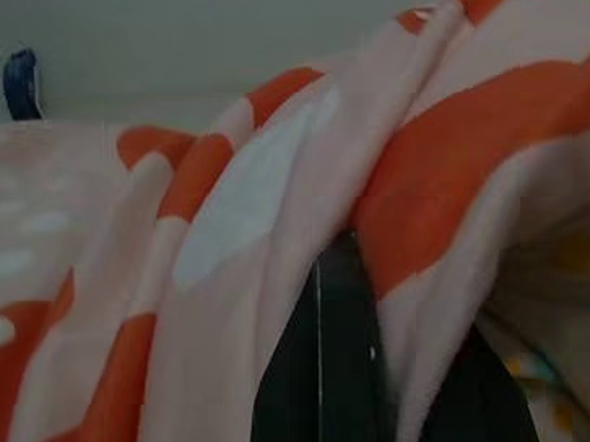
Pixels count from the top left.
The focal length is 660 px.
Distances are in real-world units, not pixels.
As the crow flies, point [108, 181] to point [490, 387] is 14.6 cm.
From the lens, point [306, 327] is about 8.1 cm away.
Measured from the camera, the closer of point [561, 135] and point [108, 181] is point [561, 135].
Point [449, 122] is at a depth of 10.0 cm.
Point [254, 359] is at a depth of 9.2 cm.
Relative to the camera, point [490, 387] sits at a depth of 7.3 cm.
The estimated depth of point [571, 43] from the camera is 10.3 cm.
